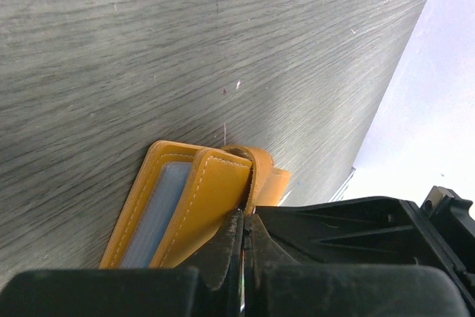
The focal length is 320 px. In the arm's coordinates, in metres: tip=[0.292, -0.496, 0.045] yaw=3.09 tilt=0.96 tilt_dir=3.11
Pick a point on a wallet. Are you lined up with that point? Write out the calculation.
Wallet: at (198, 182)
Spot straight below the gripper: (241, 215)
Gap right in the image: about -0.019 m
Gap up in the image: about 0.040 m
Image right, in the arm's axes = (cos(yaw), sin(yaw)) = (cos(3.09), sin(3.09)) = (-0.999, 0.052)
Image up, in the arm's axes = (-sin(yaw), cos(yaw)) = (-0.052, -0.999)
Move = gap right * image right + gap up * image up = -0.019 * (-0.999, 0.052) + 0.040 * (-0.052, -0.999) = (0.017, -0.041) m
New position = tip + move = (0.292, -0.496) + (0.017, -0.041) = (0.309, -0.537) m
Distance to move = sqrt(0.017^2 + (-0.041)^2) = 0.044 m
Lined up (within 0.02 m)? 0.044 >= 0.02, so no
